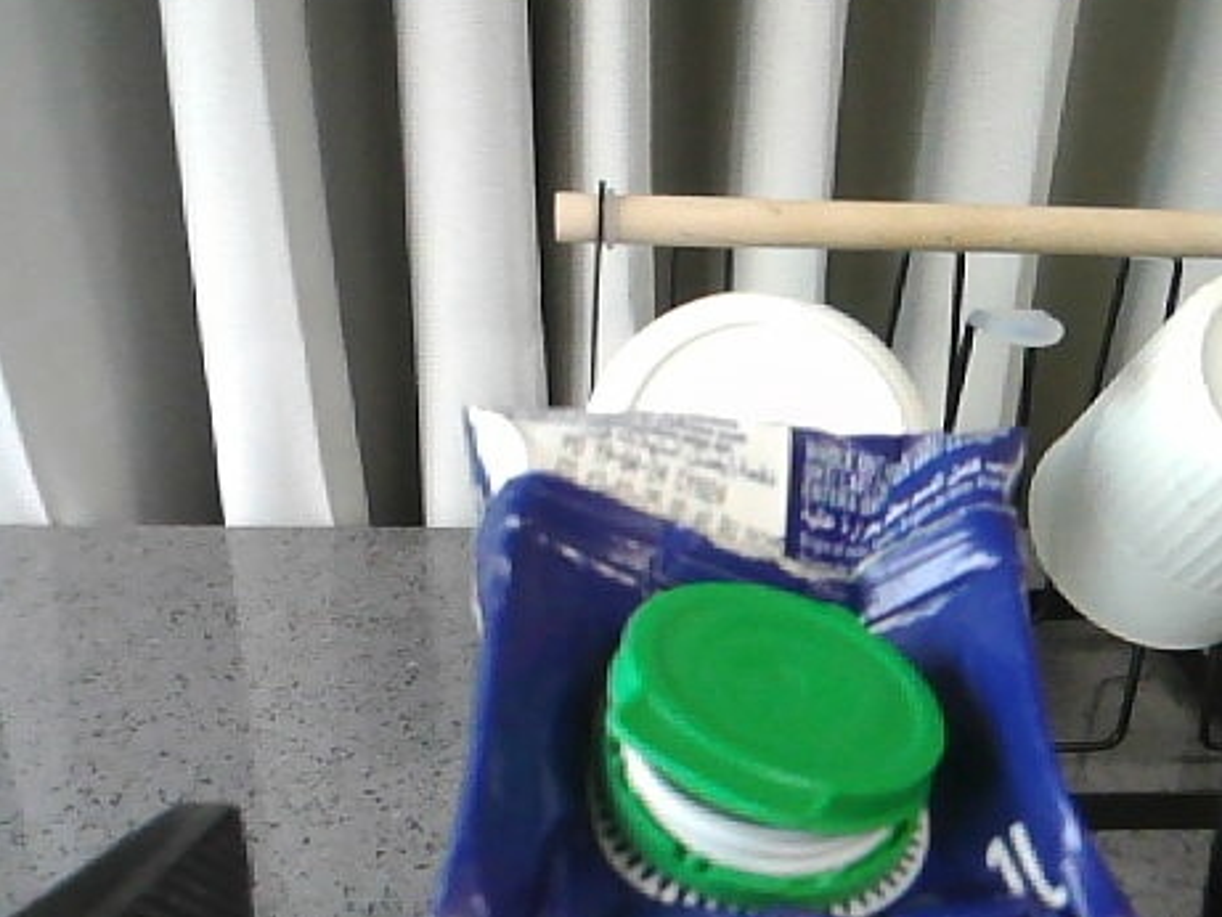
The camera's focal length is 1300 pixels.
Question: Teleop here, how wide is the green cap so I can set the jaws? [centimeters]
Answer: 2.9

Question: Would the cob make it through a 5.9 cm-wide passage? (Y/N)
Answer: Cob not visible

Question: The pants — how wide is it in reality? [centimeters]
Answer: Not in frame

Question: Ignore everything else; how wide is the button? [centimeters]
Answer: Can't see any button

